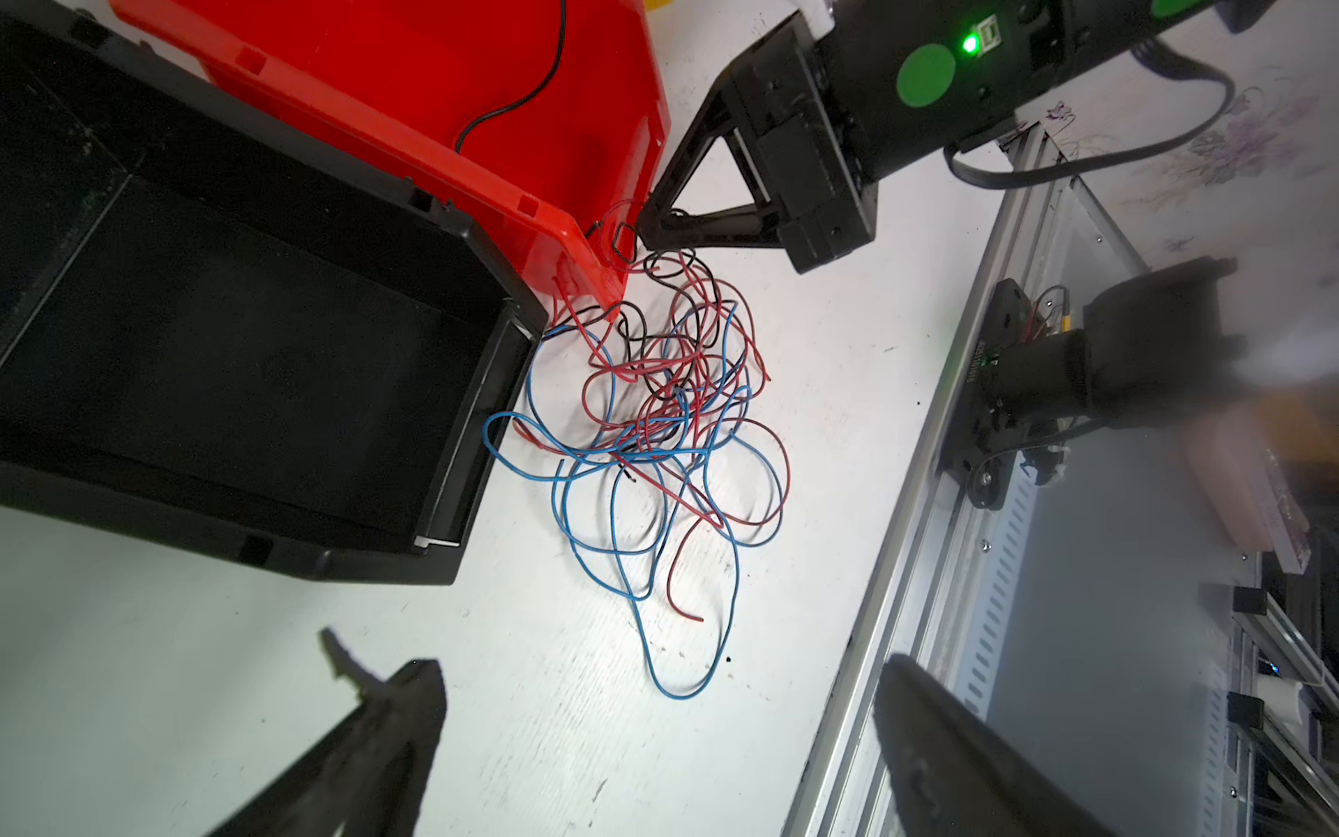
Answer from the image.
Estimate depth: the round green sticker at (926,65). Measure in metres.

0.148 metres

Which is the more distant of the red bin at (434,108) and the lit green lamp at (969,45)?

the red bin

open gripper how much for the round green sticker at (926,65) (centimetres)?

1.6 centimetres

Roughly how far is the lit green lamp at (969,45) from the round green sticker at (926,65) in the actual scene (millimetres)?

11 millimetres

